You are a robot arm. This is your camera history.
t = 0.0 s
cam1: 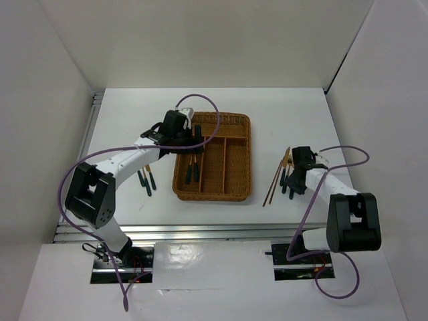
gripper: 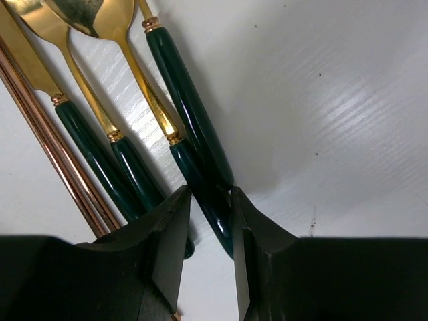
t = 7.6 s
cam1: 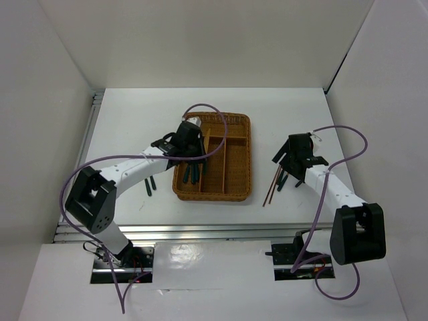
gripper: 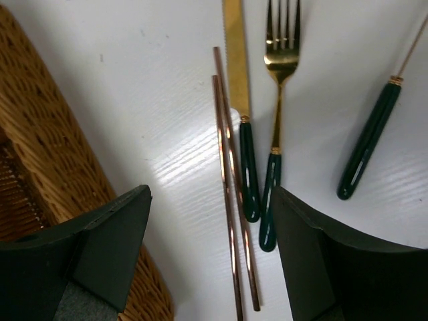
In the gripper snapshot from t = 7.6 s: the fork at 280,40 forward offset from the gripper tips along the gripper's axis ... 100 mm.
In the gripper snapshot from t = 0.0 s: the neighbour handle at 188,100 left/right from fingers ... Left: 9 mm.
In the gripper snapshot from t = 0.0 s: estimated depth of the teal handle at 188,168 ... 136 mm.
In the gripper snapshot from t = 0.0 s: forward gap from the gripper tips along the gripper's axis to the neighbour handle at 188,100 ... 17 mm.
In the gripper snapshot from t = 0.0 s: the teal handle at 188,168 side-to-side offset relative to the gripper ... Left: 10 mm.
